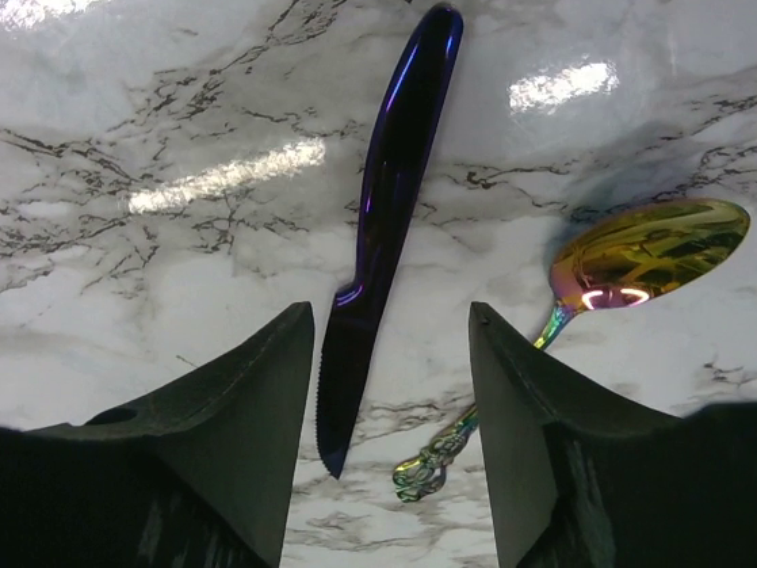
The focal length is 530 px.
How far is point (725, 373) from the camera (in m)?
0.210
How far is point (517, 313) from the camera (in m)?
0.196
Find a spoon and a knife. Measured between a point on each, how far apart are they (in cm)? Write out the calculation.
Spoon: pixel (649, 250), depth ~ 15.0 cm
Knife: pixel (402, 134), depth ~ 15.4 cm
Gap in the image plane ~ 7.7 cm
Depth gap = 15.4 - 15.0 = 0.4 cm
Distance = sqrt(gap in the image plane**2 + depth gap**2) = sqrt(7.7**2 + 0.4**2) = 7.7 cm
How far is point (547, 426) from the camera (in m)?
0.067
